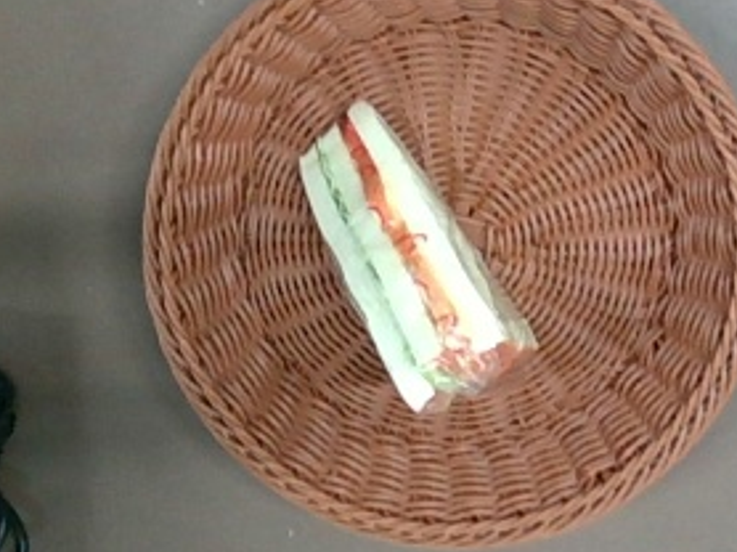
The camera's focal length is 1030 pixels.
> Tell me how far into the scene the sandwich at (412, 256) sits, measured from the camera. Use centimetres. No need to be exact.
44 centimetres
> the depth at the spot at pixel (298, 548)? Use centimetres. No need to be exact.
59 centimetres
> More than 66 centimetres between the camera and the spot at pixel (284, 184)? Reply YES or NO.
NO
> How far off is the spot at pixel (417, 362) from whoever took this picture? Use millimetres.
428 millimetres
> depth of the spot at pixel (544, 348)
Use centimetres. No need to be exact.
53 centimetres
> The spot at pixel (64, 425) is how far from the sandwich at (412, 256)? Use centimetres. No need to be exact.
25 centimetres
